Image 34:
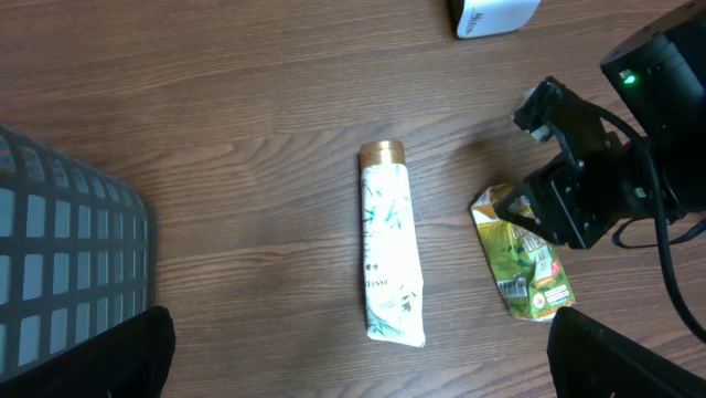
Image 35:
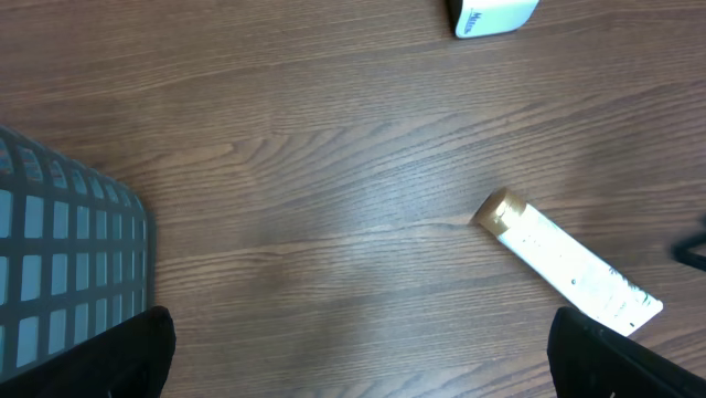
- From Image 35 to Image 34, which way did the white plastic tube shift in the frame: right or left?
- left
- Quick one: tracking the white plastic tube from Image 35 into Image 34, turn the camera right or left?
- left
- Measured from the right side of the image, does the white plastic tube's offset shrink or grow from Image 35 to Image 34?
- grow
